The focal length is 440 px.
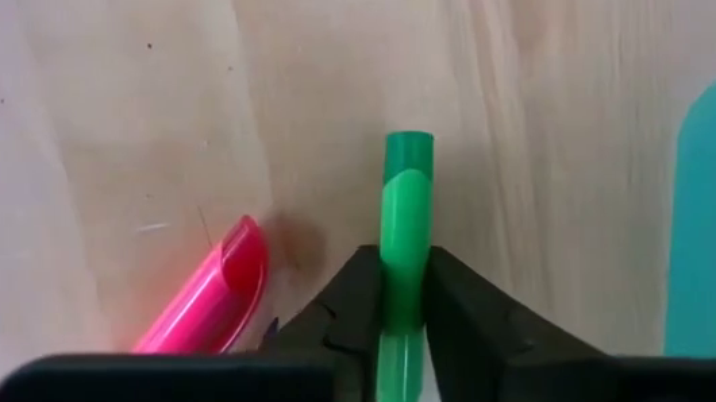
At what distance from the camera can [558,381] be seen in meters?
0.048

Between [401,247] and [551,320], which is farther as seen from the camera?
[551,320]

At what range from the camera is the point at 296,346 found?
0.203ft

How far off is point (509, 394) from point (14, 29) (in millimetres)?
115

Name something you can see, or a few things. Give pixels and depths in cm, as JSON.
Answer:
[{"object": "green pen", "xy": [405, 236], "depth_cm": 9.2}]

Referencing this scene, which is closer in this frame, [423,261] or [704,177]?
[423,261]

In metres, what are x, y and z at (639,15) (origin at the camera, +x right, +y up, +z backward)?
(0.070, 0.046, -0.105)

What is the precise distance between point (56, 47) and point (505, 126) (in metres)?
0.102

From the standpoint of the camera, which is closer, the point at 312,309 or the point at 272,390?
the point at 272,390

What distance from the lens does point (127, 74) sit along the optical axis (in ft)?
0.311

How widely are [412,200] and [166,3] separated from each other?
6.7cm

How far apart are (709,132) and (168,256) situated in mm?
142

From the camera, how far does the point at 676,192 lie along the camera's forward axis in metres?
0.115

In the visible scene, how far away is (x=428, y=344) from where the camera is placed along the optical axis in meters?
0.098

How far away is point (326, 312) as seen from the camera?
0.234 feet

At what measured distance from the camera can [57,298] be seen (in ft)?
0.335

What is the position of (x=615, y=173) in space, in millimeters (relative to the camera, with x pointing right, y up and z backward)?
(68, 7, -112)

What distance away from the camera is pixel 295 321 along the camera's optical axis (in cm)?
6.9
